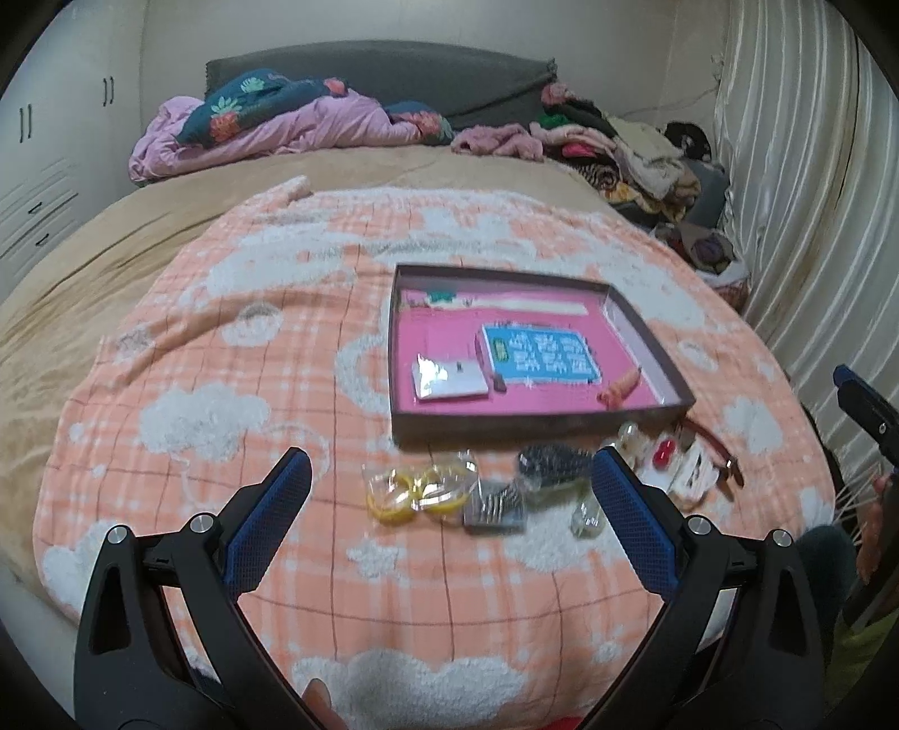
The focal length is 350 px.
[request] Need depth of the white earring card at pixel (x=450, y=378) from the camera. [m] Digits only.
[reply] 0.309
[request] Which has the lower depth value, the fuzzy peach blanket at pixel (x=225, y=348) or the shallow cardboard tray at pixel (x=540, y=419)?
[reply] shallow cardboard tray
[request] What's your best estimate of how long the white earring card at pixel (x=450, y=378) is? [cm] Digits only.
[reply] 6.5
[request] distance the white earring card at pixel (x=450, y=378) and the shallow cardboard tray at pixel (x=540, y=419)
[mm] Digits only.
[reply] 91
